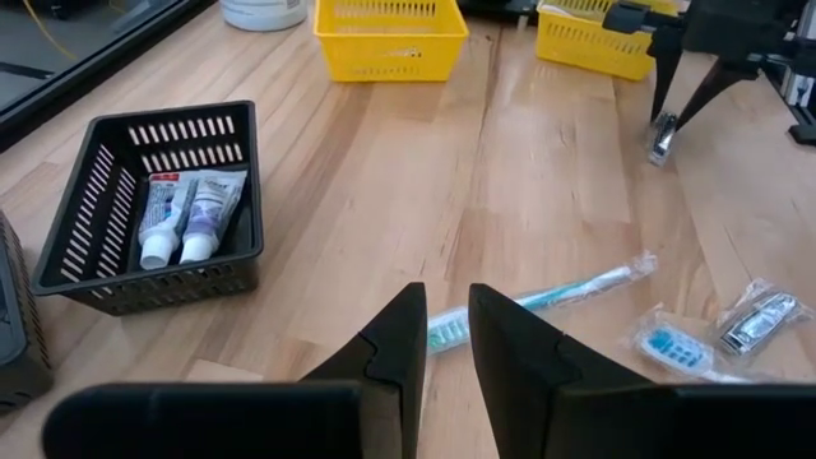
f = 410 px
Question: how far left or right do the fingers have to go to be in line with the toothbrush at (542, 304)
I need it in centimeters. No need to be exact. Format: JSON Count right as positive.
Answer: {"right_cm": 8}

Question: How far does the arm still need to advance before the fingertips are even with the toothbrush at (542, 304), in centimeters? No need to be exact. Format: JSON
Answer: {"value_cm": 14}

